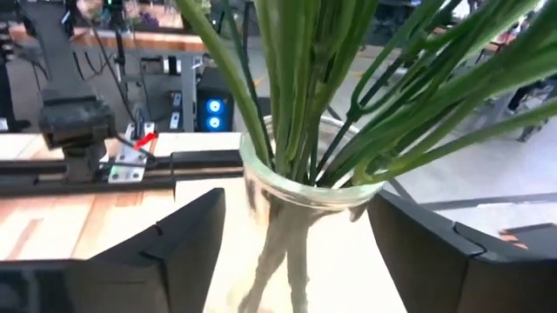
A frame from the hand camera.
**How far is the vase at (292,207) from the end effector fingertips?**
0.008 meters

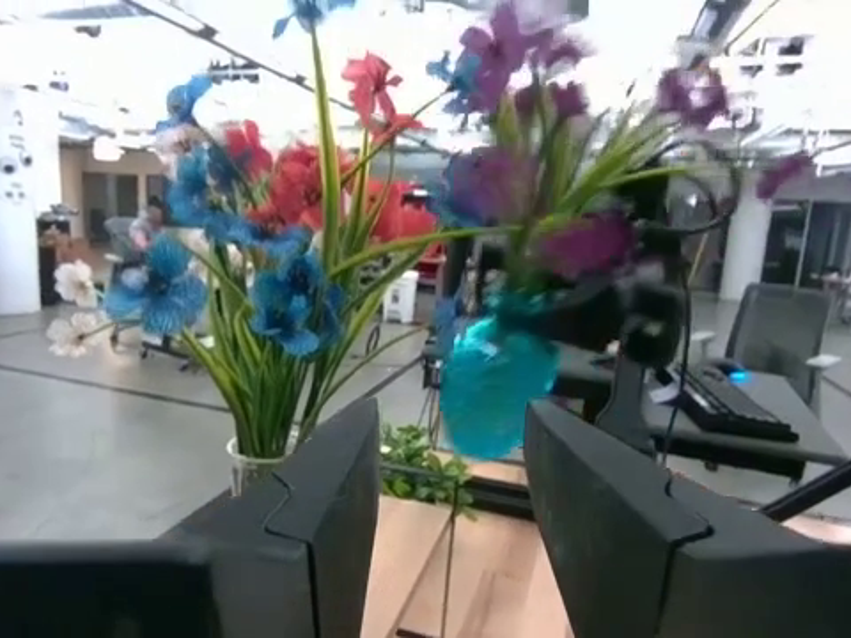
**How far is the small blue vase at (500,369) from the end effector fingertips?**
0.317 meters

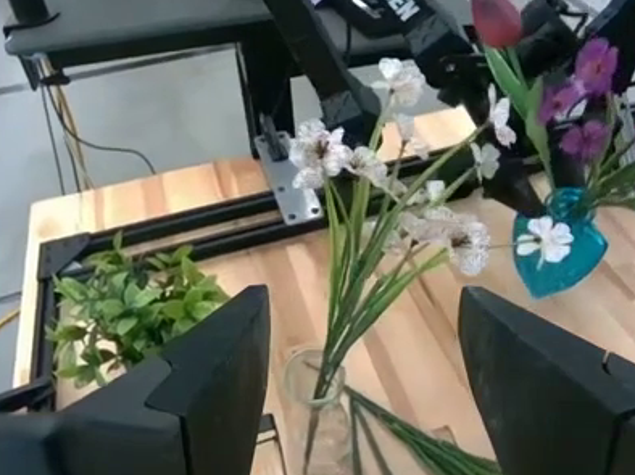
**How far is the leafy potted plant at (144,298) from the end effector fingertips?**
0.350 meters

